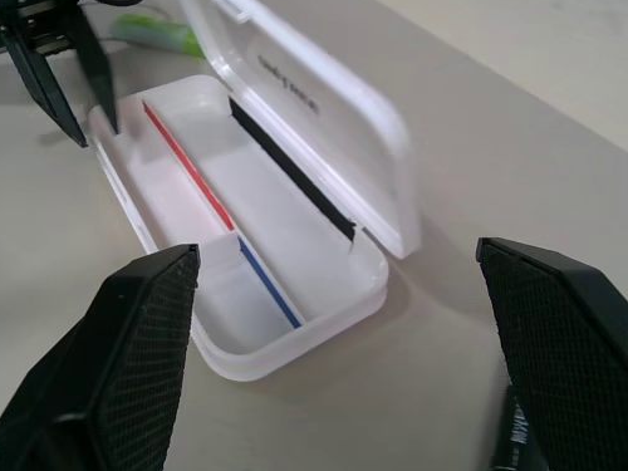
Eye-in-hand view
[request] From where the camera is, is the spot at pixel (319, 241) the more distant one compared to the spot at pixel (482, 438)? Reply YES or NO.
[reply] YES.
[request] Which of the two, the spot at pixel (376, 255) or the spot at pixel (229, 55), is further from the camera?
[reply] The spot at pixel (229, 55).
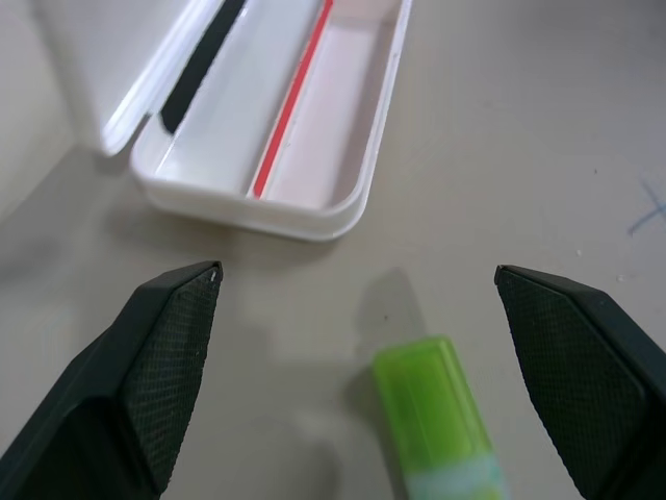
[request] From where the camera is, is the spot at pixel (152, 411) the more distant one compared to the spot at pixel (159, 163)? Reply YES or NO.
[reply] NO.
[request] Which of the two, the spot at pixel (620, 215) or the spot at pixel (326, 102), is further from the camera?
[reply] The spot at pixel (326, 102).
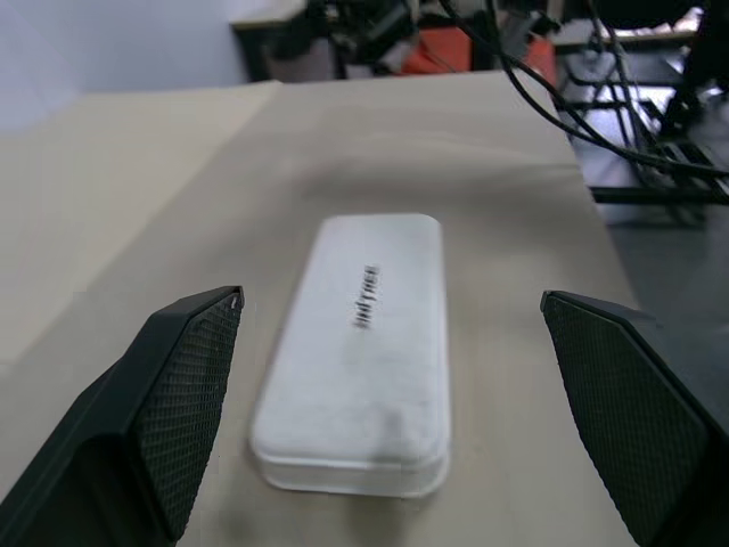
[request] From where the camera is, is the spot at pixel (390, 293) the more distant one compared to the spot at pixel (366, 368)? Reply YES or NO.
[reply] YES.
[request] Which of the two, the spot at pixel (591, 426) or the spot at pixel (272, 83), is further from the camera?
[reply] The spot at pixel (272, 83).
